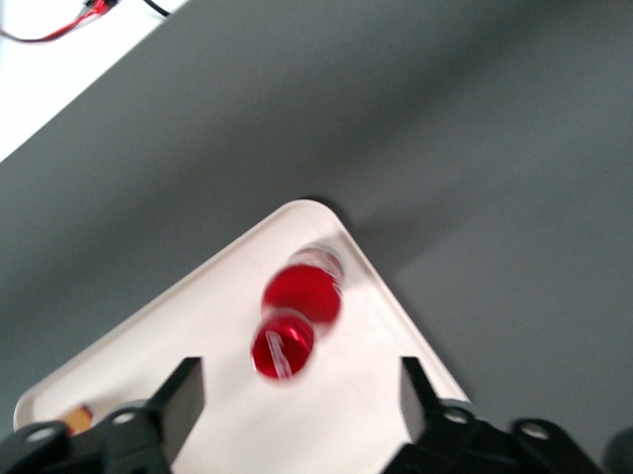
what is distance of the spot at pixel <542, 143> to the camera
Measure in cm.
32.4 cm

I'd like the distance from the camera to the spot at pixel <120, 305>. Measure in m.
0.352 m

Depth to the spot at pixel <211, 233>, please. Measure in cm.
34.3 cm

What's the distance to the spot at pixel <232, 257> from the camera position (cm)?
34.3 cm

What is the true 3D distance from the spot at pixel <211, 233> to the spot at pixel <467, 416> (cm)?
28.6 cm

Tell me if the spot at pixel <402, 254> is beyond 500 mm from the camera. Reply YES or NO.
NO

